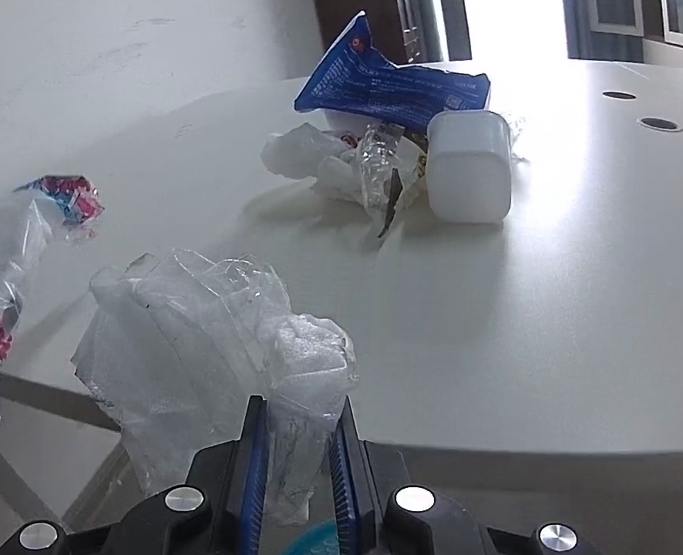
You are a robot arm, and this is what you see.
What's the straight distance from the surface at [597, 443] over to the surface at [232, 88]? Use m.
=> 1.663
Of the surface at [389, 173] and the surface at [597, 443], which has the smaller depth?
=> surface at [597, 443]
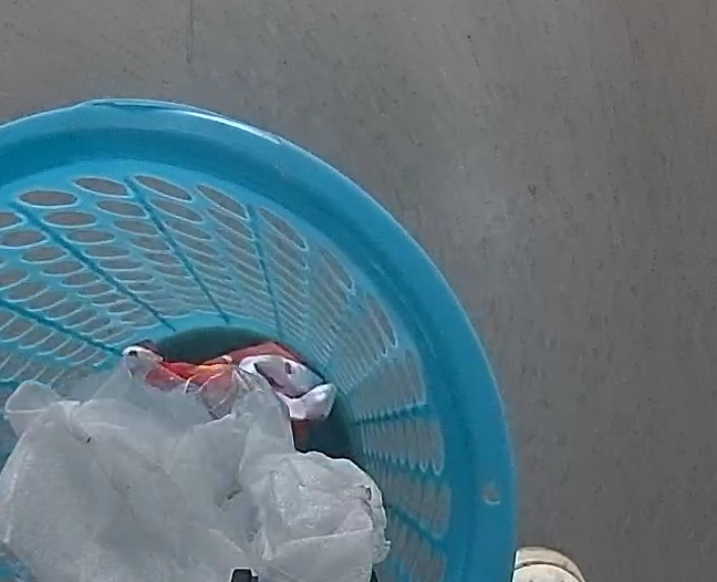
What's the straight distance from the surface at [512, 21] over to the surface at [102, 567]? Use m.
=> 0.480
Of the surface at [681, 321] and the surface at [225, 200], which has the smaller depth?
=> surface at [225, 200]
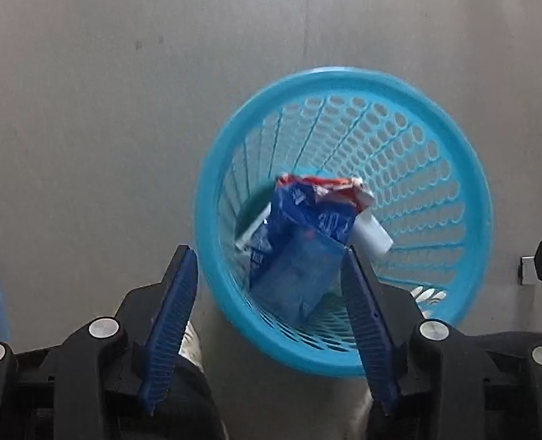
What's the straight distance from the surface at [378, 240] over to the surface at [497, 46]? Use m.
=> 0.547
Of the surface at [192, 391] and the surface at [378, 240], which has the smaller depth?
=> surface at [192, 391]
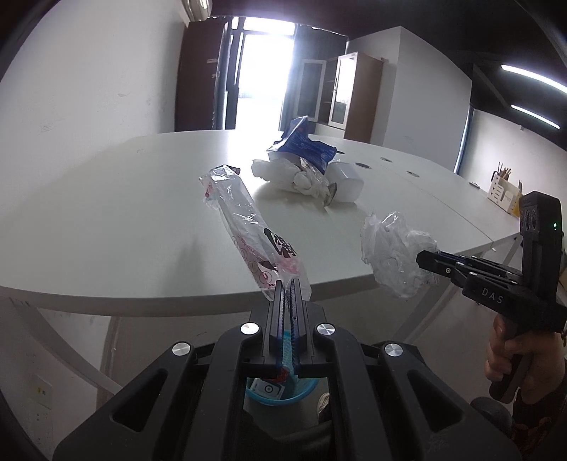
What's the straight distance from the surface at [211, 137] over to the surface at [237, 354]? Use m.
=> 0.976
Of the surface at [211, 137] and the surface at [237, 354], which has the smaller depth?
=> surface at [237, 354]
